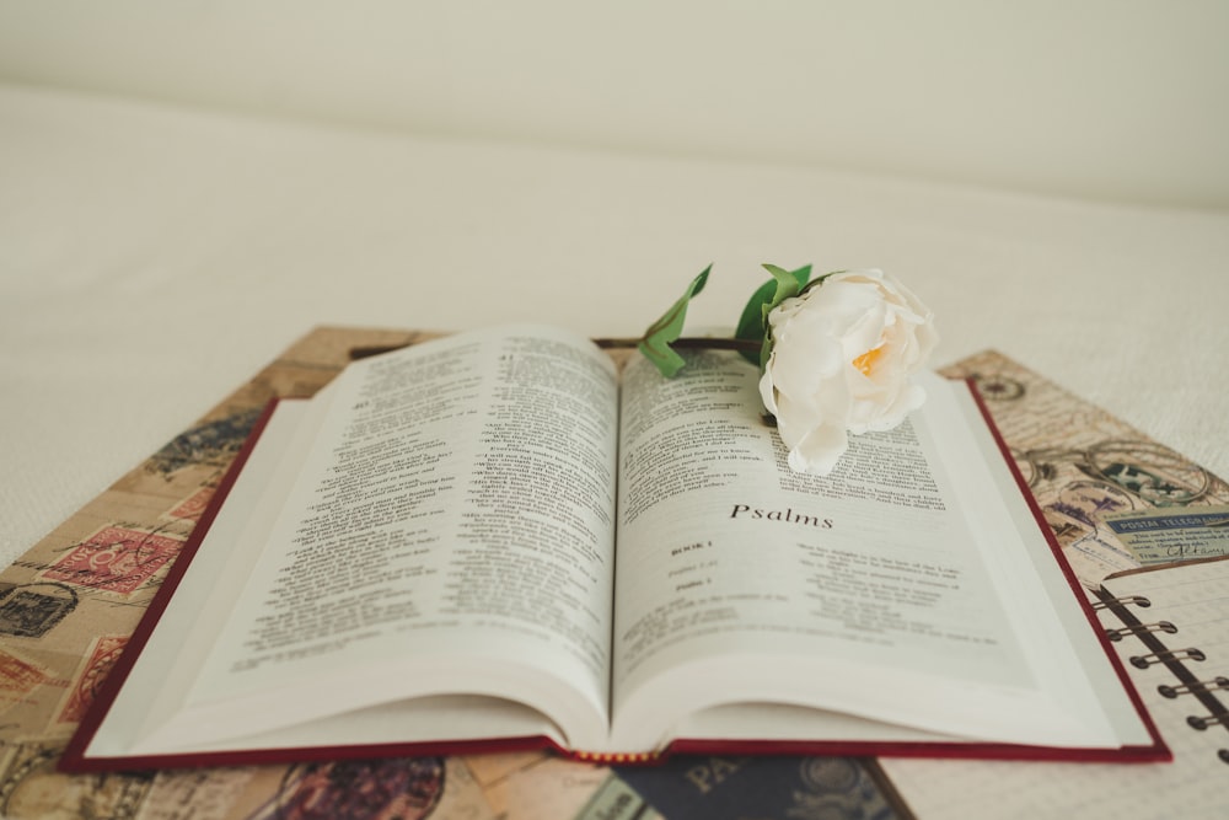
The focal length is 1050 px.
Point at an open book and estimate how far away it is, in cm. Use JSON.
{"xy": [604, 577], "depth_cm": 33.3}
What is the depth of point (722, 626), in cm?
29.8
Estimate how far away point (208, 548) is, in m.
0.37
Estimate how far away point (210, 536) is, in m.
0.37
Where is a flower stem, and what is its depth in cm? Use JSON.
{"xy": [687, 343], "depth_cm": 41.0}
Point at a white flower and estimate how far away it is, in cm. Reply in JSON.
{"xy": [843, 364], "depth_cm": 33.9}
